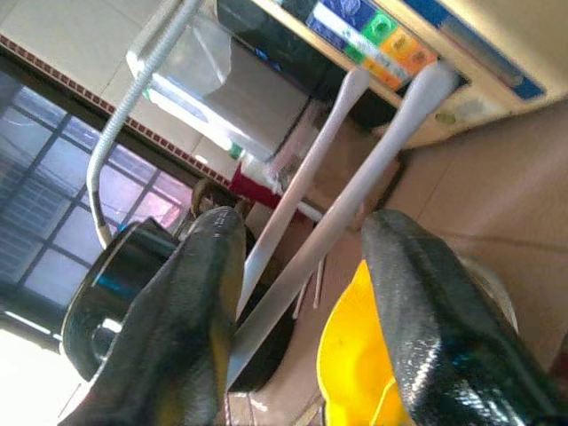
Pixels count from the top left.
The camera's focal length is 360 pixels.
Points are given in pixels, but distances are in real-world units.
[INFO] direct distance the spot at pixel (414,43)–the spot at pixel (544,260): 0.176m
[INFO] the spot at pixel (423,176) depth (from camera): 0.395m
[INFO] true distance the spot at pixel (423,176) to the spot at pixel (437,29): 0.181m
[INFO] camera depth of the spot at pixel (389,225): 0.090m
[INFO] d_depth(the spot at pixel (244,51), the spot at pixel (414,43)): 0.175m
